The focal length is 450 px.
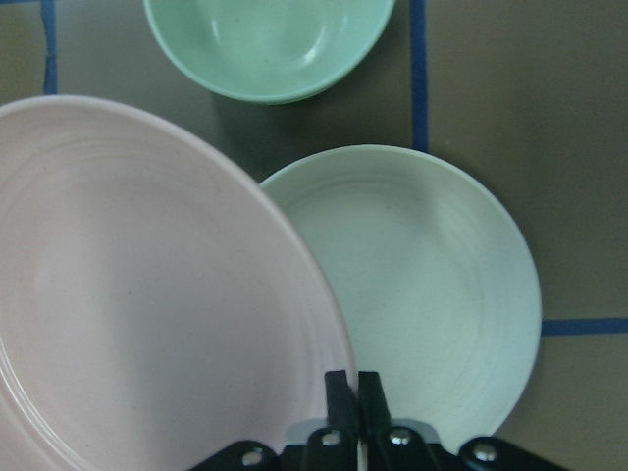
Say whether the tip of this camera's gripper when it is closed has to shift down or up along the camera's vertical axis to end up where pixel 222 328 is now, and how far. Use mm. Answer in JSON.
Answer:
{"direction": "up", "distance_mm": 22}

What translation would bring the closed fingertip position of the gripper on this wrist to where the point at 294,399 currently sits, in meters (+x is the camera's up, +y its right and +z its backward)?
(-0.005, -0.021, -0.013)

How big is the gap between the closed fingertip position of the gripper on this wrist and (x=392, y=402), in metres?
0.131

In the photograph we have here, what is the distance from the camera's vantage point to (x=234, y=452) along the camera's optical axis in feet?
0.349

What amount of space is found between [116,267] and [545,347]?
252 mm

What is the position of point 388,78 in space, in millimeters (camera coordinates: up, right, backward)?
(99, 44, -288)

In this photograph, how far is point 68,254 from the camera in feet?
0.606

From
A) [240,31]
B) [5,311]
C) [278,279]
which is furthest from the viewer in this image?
[240,31]

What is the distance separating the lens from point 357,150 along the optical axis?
0.256 metres

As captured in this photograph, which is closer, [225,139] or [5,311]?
[5,311]

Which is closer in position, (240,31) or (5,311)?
(5,311)

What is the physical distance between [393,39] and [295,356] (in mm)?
214

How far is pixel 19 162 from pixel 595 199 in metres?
0.304

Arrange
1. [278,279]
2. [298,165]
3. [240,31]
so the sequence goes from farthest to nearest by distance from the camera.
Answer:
1. [240,31]
2. [298,165]
3. [278,279]

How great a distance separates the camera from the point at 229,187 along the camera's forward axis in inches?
5.85

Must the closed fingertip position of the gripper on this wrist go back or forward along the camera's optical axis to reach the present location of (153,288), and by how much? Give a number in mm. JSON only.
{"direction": "forward", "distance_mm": 19}

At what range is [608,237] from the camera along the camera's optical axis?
0.281m

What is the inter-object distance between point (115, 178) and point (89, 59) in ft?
0.589

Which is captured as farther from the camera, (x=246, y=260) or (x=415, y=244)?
(x=415, y=244)

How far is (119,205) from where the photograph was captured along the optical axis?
171mm

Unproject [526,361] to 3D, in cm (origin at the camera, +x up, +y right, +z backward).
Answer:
(-7.2, 11.8, -25.6)

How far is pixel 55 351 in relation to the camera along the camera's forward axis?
0.197m

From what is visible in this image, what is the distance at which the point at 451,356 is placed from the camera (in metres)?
0.271

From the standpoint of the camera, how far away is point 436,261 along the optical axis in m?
0.275

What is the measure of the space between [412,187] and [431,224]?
0.082 ft

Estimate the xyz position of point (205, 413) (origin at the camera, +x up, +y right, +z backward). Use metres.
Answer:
(-0.073, -0.046, -0.185)

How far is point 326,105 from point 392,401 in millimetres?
190
